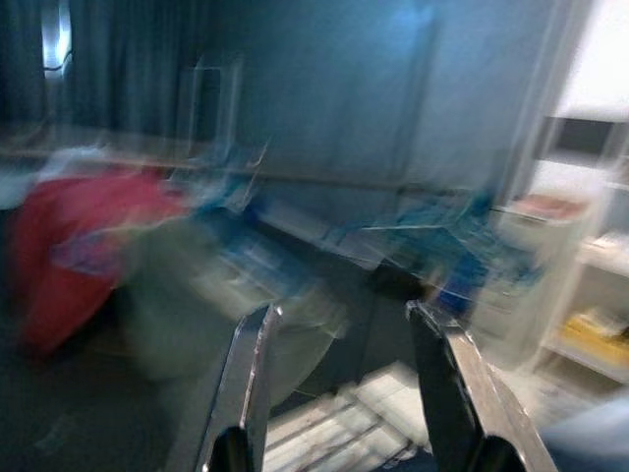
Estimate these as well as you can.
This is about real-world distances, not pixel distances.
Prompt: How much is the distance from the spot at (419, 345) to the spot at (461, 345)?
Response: ~1.4 cm

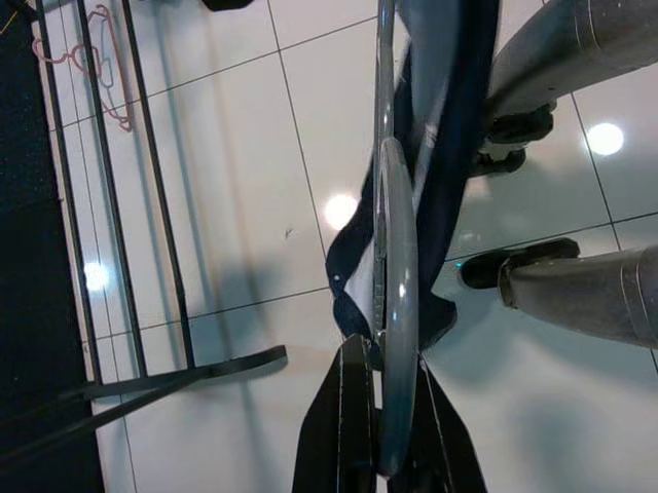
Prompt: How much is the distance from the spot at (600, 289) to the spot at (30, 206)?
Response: ~116.1 cm

